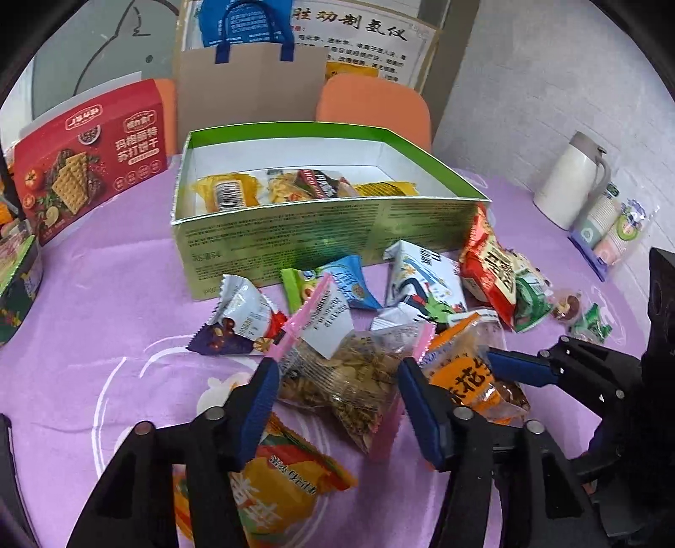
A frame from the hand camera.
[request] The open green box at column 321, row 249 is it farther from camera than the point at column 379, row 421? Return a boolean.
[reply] True
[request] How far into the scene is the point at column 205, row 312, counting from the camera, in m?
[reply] 0.163 metres, roughly.
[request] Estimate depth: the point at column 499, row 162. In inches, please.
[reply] Roughly 27.0 inches from the viewpoint.
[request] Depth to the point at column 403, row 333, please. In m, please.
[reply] 0.131 metres, roughly.
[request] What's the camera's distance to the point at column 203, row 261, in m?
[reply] It's about 0.143 metres away.
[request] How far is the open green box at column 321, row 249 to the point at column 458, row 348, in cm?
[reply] Around 11.2 centimetres.
